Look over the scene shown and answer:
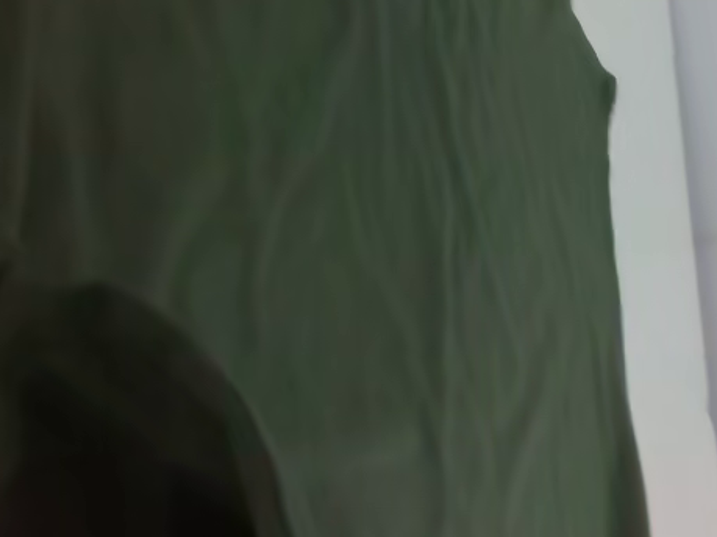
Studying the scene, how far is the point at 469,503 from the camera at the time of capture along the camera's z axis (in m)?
0.34

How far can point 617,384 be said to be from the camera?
556mm

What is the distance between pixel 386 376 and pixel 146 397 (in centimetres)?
11.9

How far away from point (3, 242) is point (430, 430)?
18.7 centimetres

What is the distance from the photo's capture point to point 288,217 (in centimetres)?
25.9

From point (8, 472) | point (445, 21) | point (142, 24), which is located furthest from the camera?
point (445, 21)

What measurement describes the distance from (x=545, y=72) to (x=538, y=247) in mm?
119

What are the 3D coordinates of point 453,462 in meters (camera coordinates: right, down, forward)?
(0.033, 0.067, 0.332)

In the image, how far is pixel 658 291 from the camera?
0.73 metres

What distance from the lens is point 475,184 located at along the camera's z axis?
0.40 meters

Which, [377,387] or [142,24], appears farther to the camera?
[377,387]

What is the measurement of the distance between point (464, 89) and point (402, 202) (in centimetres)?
9.9

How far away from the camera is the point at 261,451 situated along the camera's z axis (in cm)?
22.3

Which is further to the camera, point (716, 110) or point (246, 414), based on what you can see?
point (716, 110)

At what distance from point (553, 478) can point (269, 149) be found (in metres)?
0.24

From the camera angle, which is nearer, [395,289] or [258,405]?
[258,405]

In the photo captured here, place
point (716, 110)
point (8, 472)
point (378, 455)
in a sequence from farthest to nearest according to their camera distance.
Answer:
point (716, 110) > point (378, 455) > point (8, 472)

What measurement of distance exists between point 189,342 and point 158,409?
0.02 metres

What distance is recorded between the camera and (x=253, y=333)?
23.6 cm

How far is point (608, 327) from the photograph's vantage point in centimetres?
56.4

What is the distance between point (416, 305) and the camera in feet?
1.07

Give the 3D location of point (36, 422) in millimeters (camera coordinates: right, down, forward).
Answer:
(-57, 27, 167)

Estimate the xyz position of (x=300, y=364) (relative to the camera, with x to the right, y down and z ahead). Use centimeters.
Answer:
(-1.5, 2.6, 25.4)
